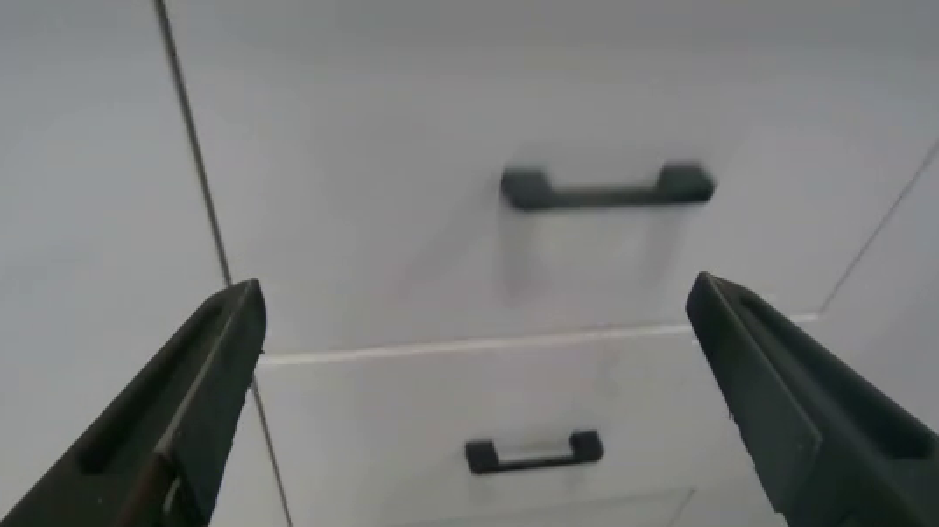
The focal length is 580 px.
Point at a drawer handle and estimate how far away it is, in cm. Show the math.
Pixel: (682, 186)
Opposite edges: (501, 190), (713, 183)
Size in pixels = sqrt((713 - 501)^2 + (190 - 183)^2) = 212 px
True size ≈ 11.5 cm
Distance from the camera = focal length * true size / size in pixels = 580 * 11.5 / 212 = 31.5 cm
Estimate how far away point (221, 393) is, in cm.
10.4
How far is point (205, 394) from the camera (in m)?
0.097
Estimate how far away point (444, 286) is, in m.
0.342
